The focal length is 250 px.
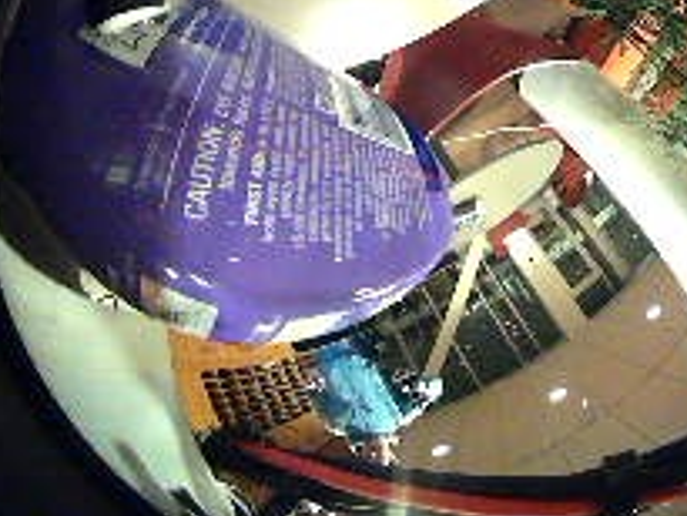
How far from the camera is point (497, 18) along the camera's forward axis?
0.715 m

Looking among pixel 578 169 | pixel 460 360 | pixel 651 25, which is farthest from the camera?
pixel 460 360

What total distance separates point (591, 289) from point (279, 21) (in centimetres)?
495.5

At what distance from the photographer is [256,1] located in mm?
161

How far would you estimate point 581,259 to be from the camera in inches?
127.32

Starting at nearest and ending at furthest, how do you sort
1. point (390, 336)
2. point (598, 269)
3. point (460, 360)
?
point (598, 269)
point (460, 360)
point (390, 336)

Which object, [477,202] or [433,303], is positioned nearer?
[477,202]

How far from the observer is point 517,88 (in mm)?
1272

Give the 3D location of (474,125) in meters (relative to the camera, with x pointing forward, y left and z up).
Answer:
(1.603, -1.006, 0.998)

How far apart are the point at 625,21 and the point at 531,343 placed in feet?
14.036

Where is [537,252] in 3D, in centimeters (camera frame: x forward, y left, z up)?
(271.6, -241.7, -14.4)

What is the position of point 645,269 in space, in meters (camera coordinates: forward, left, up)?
(2.077, -4.018, -0.778)

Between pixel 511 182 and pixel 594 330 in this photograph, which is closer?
pixel 511 182

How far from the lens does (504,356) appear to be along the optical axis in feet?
12.529

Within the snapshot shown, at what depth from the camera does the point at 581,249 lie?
306.7cm

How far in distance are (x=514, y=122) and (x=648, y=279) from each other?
3.274 metres

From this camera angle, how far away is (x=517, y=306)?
11.467 feet

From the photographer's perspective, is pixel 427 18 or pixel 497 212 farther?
pixel 497 212

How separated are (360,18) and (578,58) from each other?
52.2cm

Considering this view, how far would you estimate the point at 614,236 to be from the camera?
272.8 cm

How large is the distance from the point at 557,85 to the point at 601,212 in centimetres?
364.8

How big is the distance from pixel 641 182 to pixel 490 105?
4.047 ft

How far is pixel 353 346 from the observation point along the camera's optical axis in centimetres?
157.6
